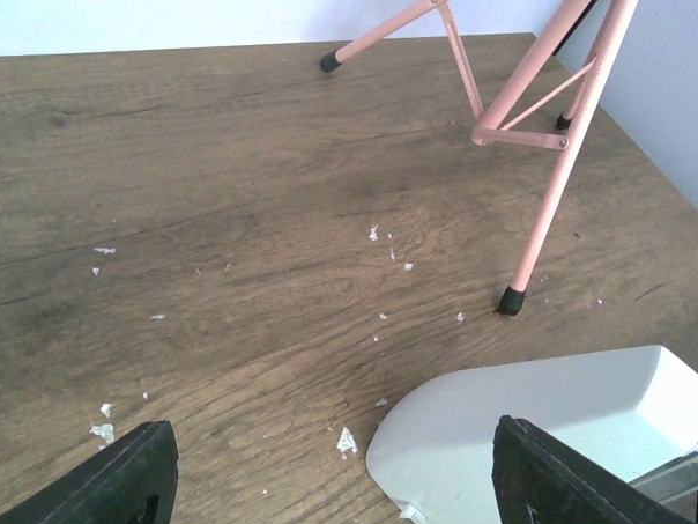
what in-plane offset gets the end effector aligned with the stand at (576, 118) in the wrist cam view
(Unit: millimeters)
right by 194 mm, then up by 39 mm
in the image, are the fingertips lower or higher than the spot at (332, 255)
lower
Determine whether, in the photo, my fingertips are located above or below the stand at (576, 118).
below
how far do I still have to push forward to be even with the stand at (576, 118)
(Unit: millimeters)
310 mm
